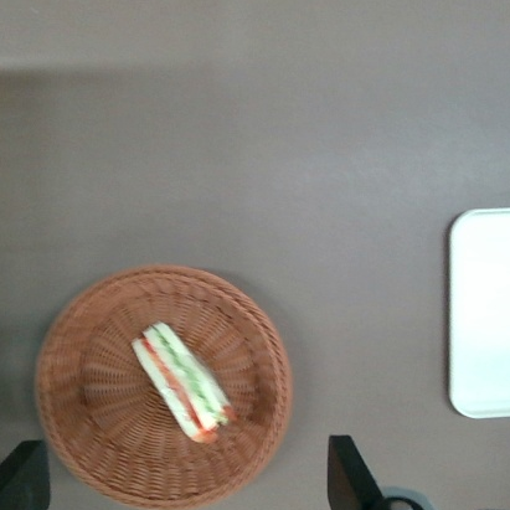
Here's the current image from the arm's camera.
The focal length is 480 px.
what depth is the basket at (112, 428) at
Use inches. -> It's about 23.6 inches away.
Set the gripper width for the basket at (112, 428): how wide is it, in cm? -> Looks like 29.3 centimetres.
